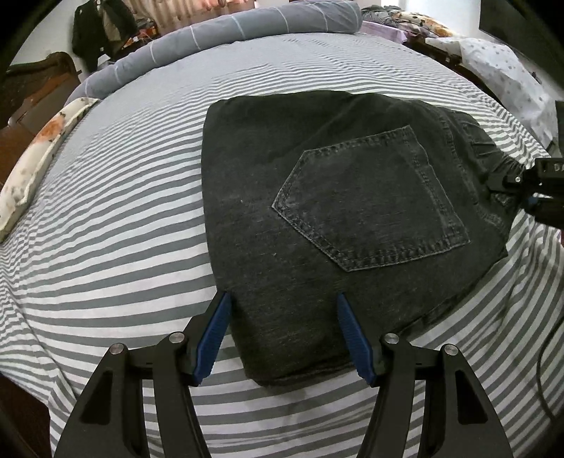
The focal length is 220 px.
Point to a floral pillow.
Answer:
(39, 152)

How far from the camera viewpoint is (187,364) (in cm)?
6.3

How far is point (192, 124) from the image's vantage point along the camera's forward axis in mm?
240

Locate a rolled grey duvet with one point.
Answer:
(226, 35)

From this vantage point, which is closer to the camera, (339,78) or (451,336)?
(451,336)

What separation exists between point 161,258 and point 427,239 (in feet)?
0.643

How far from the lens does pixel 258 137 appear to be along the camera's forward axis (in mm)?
173

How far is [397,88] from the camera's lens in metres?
0.272

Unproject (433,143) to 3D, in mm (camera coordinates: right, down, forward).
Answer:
(145, -91, 156)

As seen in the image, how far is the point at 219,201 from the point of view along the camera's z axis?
15.1 centimetres

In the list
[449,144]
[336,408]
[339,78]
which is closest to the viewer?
[336,408]

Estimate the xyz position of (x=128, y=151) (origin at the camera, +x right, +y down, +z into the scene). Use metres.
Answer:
(-0.221, -0.124, 0.234)

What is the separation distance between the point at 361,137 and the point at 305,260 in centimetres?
11.9

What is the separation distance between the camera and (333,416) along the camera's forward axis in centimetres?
9.2

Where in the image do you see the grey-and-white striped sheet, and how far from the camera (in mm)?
(116, 218), 174 mm

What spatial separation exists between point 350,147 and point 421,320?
0.465ft

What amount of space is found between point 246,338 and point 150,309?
0.251ft

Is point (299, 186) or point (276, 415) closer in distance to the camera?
point (276, 415)

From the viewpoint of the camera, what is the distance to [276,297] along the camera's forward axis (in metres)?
0.121

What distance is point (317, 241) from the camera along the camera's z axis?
0.133 meters
